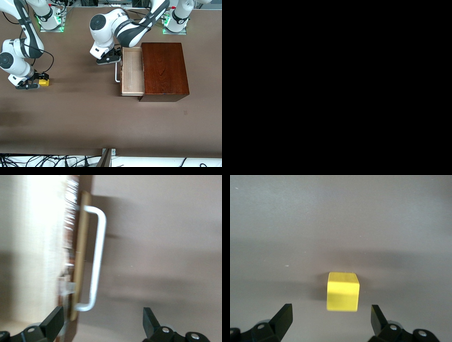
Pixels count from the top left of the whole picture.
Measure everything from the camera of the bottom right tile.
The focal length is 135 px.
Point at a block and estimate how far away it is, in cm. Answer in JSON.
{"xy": [343, 296], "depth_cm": 20.7}
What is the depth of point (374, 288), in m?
0.261
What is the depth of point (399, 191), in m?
0.221
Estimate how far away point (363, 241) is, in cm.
23.9
